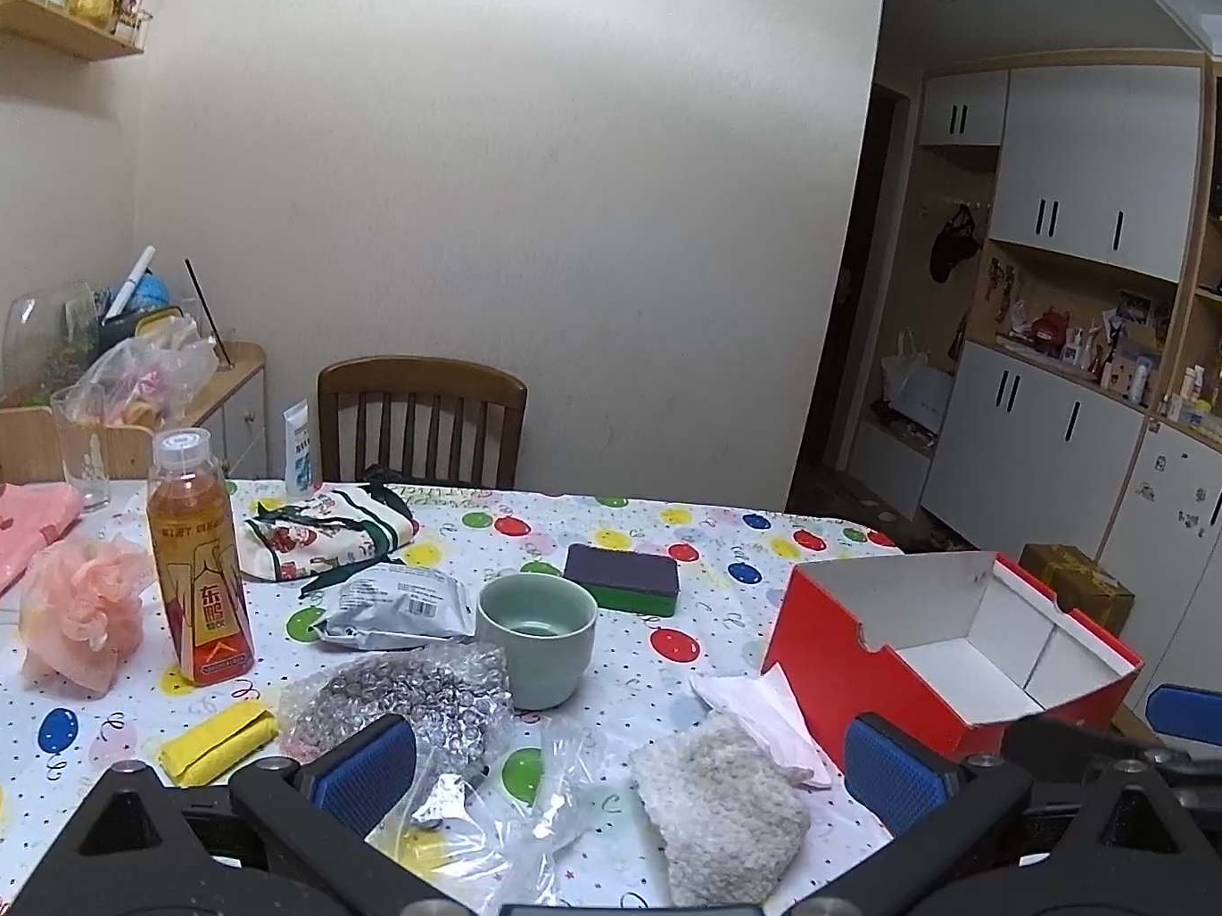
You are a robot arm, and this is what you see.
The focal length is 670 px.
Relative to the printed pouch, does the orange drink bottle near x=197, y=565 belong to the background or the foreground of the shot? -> the foreground
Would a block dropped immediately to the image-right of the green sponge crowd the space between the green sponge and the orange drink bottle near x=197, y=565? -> no
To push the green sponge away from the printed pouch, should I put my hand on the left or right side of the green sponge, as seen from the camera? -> left
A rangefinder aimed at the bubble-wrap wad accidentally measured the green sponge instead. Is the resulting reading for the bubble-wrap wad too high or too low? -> too high
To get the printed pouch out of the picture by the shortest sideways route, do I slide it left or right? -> left
